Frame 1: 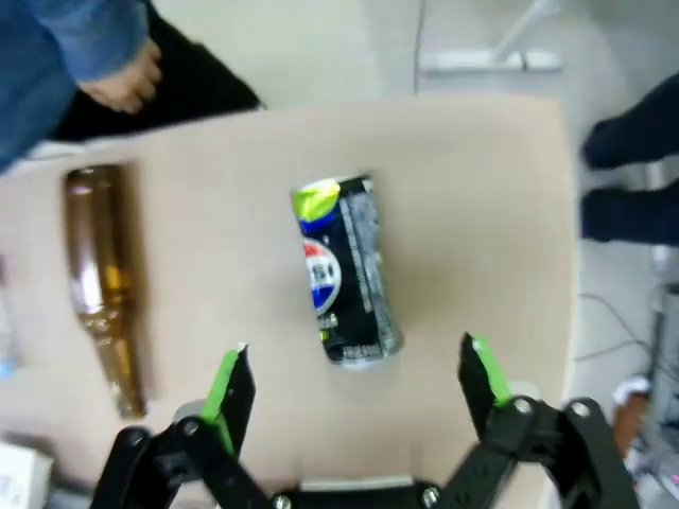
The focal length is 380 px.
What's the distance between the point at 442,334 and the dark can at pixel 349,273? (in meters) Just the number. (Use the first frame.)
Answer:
0.094
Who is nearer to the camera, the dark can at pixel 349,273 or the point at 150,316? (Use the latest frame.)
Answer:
dark can at pixel 349,273
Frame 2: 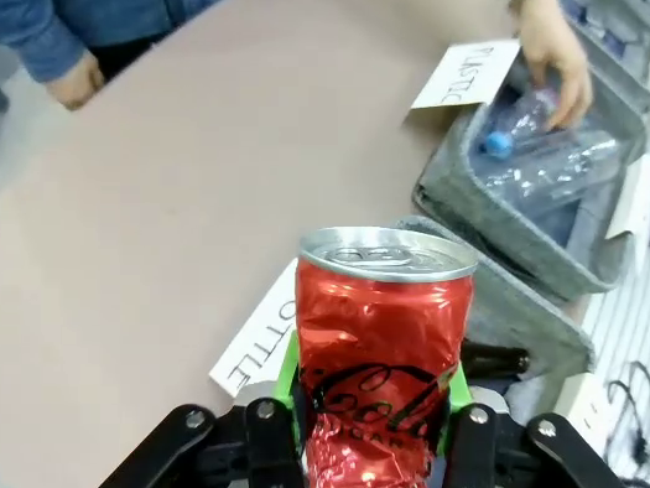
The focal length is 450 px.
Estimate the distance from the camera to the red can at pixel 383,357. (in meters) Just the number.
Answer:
0.118
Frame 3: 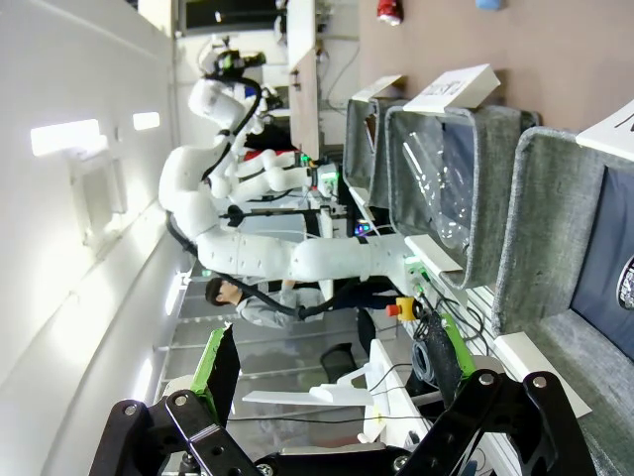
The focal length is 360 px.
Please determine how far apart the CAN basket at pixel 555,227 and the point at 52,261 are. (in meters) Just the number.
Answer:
2.587
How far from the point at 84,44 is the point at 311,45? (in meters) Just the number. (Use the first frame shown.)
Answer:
0.888
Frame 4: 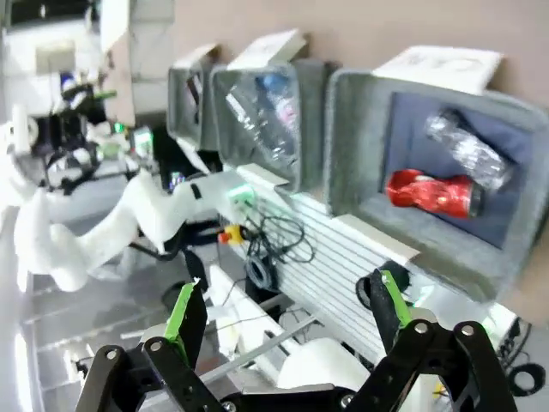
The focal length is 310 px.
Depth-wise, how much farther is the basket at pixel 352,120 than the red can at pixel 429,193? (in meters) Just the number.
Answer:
0.061
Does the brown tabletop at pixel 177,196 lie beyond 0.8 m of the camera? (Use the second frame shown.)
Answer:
no
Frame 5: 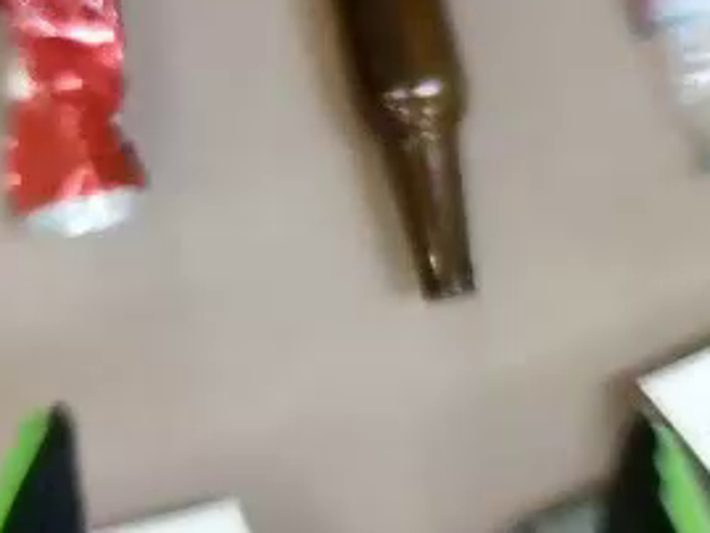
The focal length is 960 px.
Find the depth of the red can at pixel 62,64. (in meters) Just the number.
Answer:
0.346
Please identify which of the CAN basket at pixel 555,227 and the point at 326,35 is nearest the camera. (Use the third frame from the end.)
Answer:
CAN basket at pixel 555,227
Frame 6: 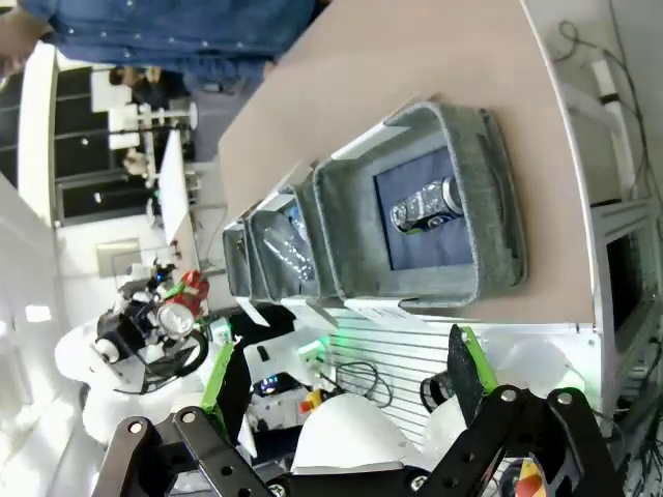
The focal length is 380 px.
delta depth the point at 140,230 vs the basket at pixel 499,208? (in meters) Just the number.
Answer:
5.462
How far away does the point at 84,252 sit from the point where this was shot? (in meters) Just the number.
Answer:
5.296
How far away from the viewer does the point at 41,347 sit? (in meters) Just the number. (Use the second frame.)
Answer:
0.358
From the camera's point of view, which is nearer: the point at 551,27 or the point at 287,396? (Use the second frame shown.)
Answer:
point at 287,396
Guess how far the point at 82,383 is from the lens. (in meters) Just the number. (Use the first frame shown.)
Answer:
0.296
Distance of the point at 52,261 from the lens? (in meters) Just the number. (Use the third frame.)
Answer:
1.943
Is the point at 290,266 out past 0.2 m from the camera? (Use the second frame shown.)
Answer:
yes
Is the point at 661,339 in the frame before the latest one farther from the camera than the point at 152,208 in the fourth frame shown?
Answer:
no
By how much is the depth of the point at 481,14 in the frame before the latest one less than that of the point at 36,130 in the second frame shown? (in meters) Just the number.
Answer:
0.892
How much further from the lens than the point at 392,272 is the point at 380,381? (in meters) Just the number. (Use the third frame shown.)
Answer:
0.195
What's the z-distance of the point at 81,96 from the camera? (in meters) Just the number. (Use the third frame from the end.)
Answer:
0.414
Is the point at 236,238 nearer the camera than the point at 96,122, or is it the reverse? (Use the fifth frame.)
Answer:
point at 96,122
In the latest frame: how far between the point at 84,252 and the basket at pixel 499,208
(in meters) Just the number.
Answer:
6.516
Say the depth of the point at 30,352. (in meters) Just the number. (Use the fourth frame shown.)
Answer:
2.585
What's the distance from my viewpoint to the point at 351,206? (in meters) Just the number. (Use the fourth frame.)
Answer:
0.489
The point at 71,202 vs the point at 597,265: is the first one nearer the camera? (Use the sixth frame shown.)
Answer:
no
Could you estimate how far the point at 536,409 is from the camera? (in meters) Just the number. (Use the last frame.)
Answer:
0.093
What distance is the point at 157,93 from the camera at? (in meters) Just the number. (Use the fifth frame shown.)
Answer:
0.406
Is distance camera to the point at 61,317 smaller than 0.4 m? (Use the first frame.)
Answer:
yes
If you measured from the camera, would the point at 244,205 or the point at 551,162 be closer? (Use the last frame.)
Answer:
point at 551,162
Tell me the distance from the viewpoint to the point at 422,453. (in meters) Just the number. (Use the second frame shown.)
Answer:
0.119
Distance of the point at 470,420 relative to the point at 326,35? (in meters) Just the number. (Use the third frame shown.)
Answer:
3.263
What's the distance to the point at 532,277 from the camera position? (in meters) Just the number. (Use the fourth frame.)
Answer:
0.302
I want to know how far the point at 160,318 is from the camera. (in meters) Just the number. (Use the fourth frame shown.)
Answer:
3.725
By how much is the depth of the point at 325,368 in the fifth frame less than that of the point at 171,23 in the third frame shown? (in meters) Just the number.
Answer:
4.193
